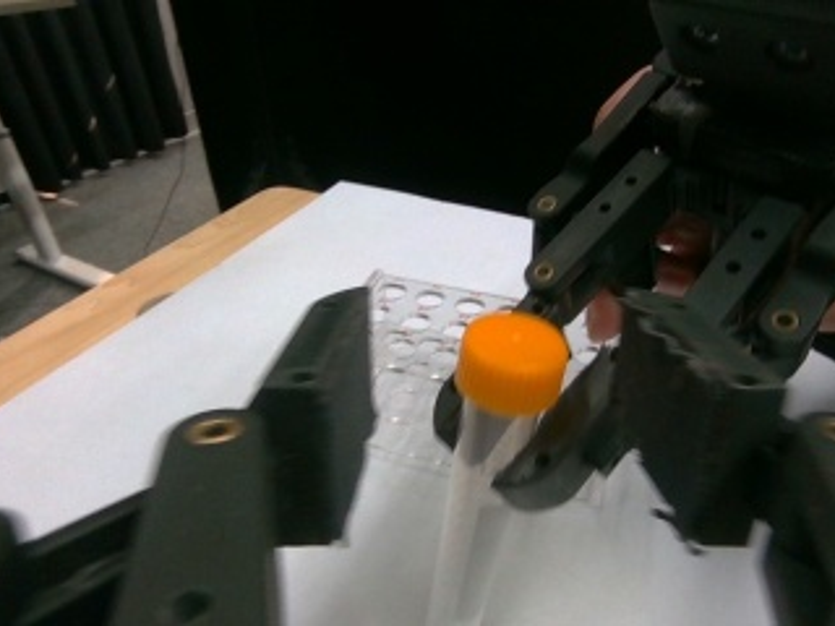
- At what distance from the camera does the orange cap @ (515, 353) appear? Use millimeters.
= 106
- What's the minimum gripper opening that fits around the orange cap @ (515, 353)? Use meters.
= 0.019
